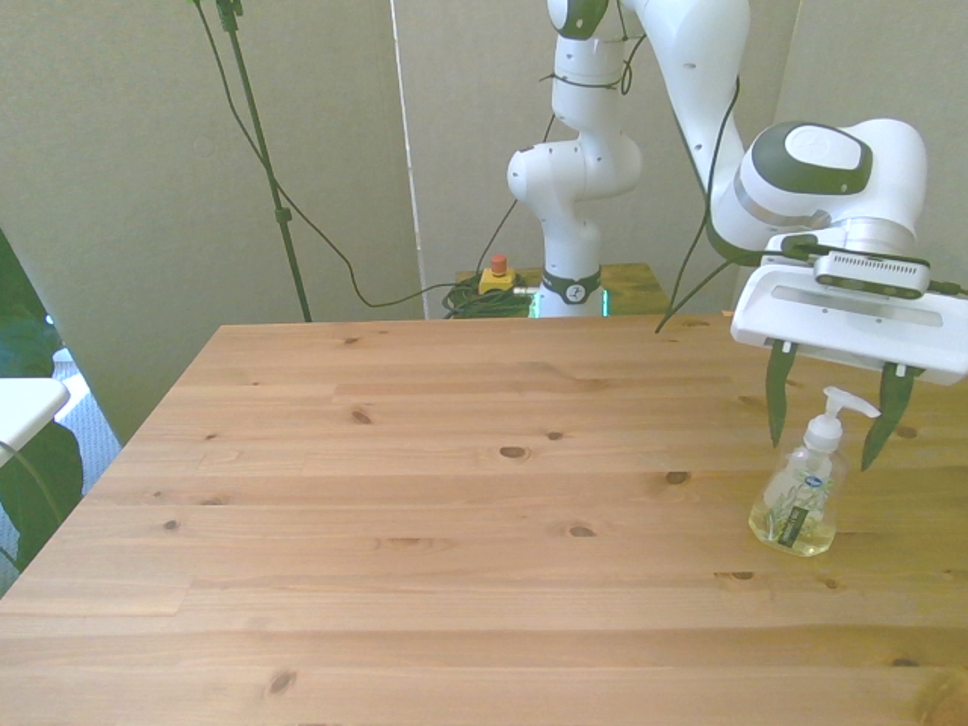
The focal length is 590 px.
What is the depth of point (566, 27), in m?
0.798
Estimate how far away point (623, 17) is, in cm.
78.2
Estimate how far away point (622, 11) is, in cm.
77.0
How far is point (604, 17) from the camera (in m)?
0.777
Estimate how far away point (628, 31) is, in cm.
81.3
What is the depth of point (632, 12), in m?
0.776
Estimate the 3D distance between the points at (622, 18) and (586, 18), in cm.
5.2
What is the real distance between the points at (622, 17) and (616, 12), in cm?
1.4
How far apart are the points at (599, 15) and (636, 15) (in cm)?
5.7
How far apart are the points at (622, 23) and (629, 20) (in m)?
0.010
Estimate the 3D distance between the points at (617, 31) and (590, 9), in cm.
6.6
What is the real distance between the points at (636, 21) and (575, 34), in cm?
8.1
